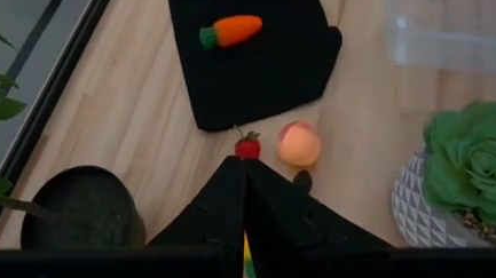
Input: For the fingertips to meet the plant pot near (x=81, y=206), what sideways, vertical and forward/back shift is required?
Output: 14.8 centimetres left, 17.3 centimetres down, 24.1 centimetres forward
